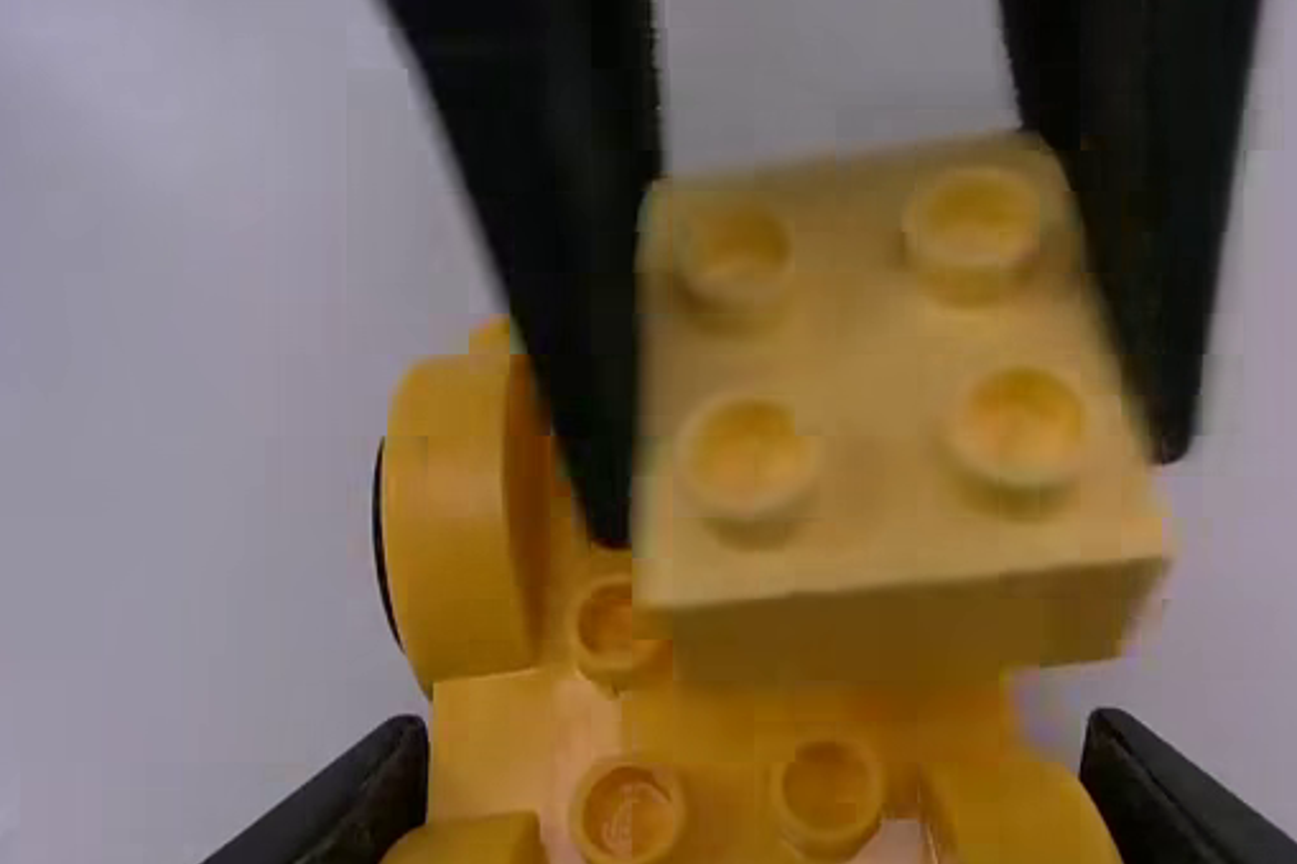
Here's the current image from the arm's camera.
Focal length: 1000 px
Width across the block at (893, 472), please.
3.4 cm

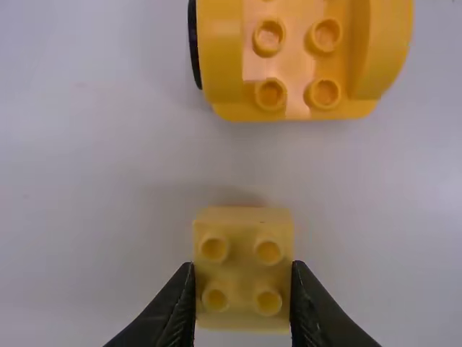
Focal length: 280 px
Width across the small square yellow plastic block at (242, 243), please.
3.0 cm

